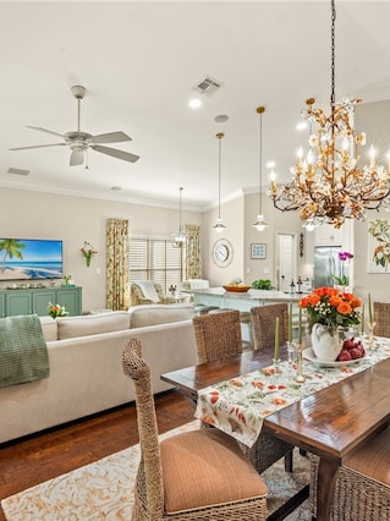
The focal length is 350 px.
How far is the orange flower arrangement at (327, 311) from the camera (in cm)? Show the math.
Edges: (299, 304), (362, 304)
Actual size ≈ 37.4 cm
Apparent size = 362 − 299 = 63 px
Depth = focal length × actual size / apparent size = 350 × 37.4 / 63 = 207.8 cm
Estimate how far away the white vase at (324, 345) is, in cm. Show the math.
Edges: (322, 324), (322, 362)
Actual size ≈ 22.9 cm
Apparent size = 362 − 324 = 38 px
Depth = focal length × actual size / apparent size = 350 × 22.9 / 38 = 210.9 cm
